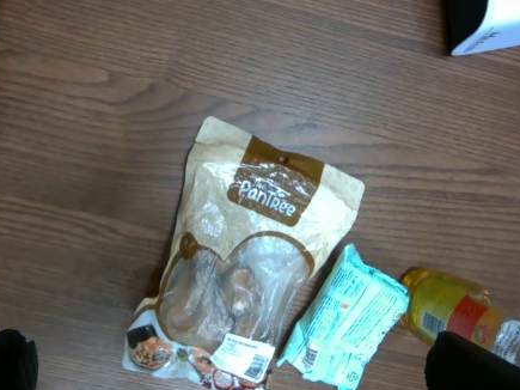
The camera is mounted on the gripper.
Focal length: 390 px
Q: If the image were flipped top-to-bottom, would the teal packet near column 358, row 306 lie to the right or left of the white barcode scanner near column 491, row 24?
A: left
Q: Should the camera pan left to bring the white barcode scanner near column 491, row 24 to the centre of the shot?
A: no
Q: If the goal is to get the teal packet near column 358, row 306 farther from the photo's vertical midline, should I tap its left or right side?
A: left
